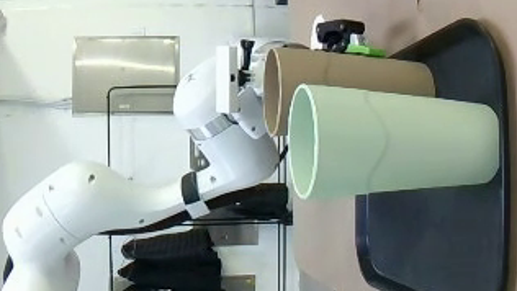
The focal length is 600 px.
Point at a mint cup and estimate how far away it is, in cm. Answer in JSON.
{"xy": [359, 141], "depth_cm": 39.8}
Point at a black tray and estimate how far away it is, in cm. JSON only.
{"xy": [431, 246], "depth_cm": 55.2}
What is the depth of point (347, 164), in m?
0.40
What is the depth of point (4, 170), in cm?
452.4
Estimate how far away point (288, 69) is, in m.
0.52
